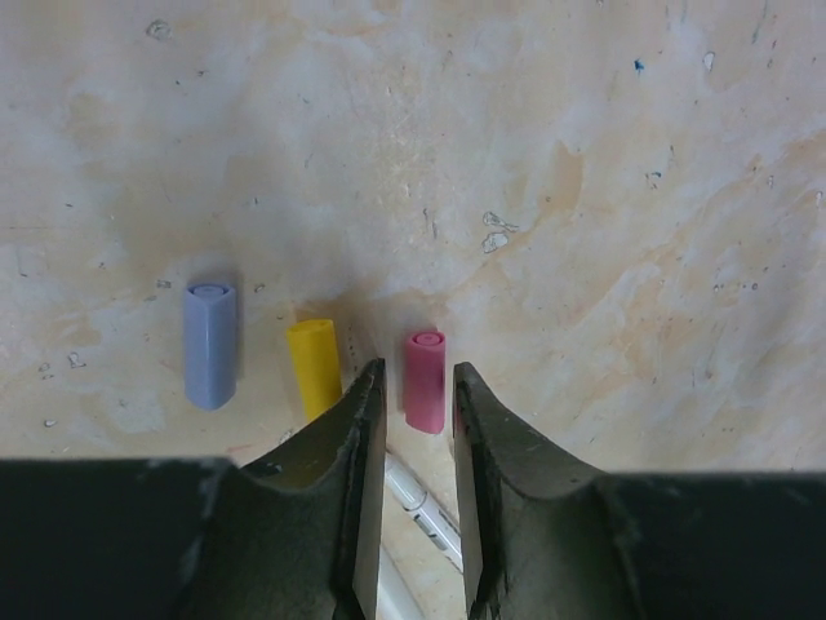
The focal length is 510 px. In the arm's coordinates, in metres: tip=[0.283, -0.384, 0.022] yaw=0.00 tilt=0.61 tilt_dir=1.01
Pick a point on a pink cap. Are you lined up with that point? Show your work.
Pink cap: at (422, 399)
Spot straight below the gripper: (422, 374)
Offset right in the picture ≈ 0.000 m
Offset up in the picture ≈ -0.009 m
Picture right, in the arm's axes = (cos(yaw), sin(yaw)) = (cos(0.00), sin(0.00)) = (1.000, 0.000)
Picture up, in the arm's axes = (-sin(yaw), cos(yaw)) = (0.000, 1.000)
Move = offset right · picture right + offset up · picture up = 0.000 · (1.000, 0.000) + (-0.009) · (0.000, 1.000) = (0.000, -0.009) m
Goal = tip + move = (0.283, -0.384) + (0.000, -0.009) = (0.283, -0.393) m
Distance to move = √(0.000² + (-0.009)²) = 0.009 m
Lined up (within 0.02 m)? 0.009 < 0.02, so yes
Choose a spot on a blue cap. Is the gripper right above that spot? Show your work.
Blue cap: at (211, 304)
Spot straight below the gripper: (422, 374)
Offset right in the picture ≈ -0.054 m
Offset up in the picture ≈ 0.031 m
Picture right, in the arm's axes = (cos(yaw), sin(yaw)) = (cos(0.00), sin(0.00)) = (1.000, 0.000)
Picture up, in the arm's axes = (-sin(yaw), cos(yaw)) = (0.000, 1.000)
Move = offset right · picture right + offset up · picture up = -0.054 · (1.000, 0.000) + 0.031 · (0.000, 1.000) = (-0.054, 0.031) m
Goal = tip + move = (0.283, -0.384) + (-0.054, 0.031) = (0.229, -0.353) m
Distance to move = √((-0.054)² + 0.031²) = 0.062 m
Lined up (within 0.02 m)? 0.062 ≥ 0.02, so no
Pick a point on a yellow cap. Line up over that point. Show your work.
Yellow cap: at (311, 339)
Spot straight below the gripper: (422, 374)
Offset right in the picture ≈ -0.032 m
Offset up in the picture ≈ 0.019 m
Picture right, in the arm's axes = (cos(yaw), sin(yaw)) = (cos(0.00), sin(0.00)) = (1.000, 0.000)
Picture up, in the arm's axes = (-sin(yaw), cos(yaw)) = (0.000, 1.000)
Move = offset right · picture right + offset up · picture up = -0.032 · (1.000, 0.000) + 0.019 · (0.000, 1.000) = (-0.032, 0.019) m
Goal = tip + move = (0.283, -0.384) + (-0.032, 0.019) = (0.251, -0.365) m
Distance to move = √((-0.032)² + 0.019²) = 0.037 m
Lined up already (within 0.02 m)? 0.037 ≥ 0.02, so no
